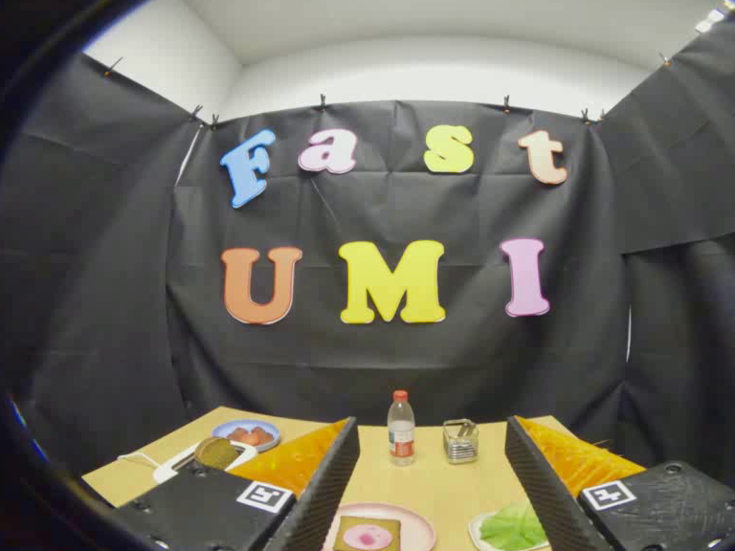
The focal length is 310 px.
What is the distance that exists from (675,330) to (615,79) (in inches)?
63.11

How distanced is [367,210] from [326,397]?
767 millimetres

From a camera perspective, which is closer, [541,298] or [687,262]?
[687,262]

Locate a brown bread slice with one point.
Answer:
(214, 451)

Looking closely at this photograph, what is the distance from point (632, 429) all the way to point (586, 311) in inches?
24.04

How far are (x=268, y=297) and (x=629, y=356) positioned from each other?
4.534ft

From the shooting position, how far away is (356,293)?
41.72 inches

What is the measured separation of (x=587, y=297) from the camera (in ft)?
2.985

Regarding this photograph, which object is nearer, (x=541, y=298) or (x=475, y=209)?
(x=541, y=298)

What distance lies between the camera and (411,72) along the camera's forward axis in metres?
1.154

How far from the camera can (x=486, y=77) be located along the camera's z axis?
1092 millimetres

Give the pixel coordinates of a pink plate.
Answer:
(414, 548)

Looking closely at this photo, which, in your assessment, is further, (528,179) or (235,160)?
(235,160)

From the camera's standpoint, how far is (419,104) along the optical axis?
1.110 meters

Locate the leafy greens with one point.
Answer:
(512, 527)

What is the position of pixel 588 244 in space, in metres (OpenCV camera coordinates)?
(0.812, -0.144, 0.934)

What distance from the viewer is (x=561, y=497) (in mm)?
54

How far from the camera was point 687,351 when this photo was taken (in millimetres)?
530

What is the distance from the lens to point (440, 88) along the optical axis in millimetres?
1118

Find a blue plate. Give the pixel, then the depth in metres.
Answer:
[247,433], 0.725 metres

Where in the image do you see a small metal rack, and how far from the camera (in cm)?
(459, 441), 62.7 cm

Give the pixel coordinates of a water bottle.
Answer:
(402, 428)

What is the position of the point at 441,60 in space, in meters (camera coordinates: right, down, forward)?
(0.273, -1.244, 1.143)
